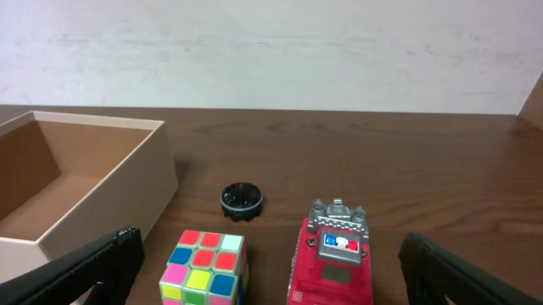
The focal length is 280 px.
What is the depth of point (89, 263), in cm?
7.1
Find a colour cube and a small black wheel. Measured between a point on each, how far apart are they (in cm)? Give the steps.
Colour cube: pixel (207, 268), depth ≈ 21.0 cm
Small black wheel: pixel (242, 201), depth ≈ 33.9 cm
Offset across the image ≈ 3.2 cm
Depth offset = 33.9 - 21.0 = 12.9 cm
Total distance = √(offset across the image² + depth offset²) = √(3.2² + 12.9²) = 13.3 cm
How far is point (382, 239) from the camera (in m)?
0.31
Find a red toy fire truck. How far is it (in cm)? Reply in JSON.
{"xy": [334, 259], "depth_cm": 19.9}
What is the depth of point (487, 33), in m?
0.54
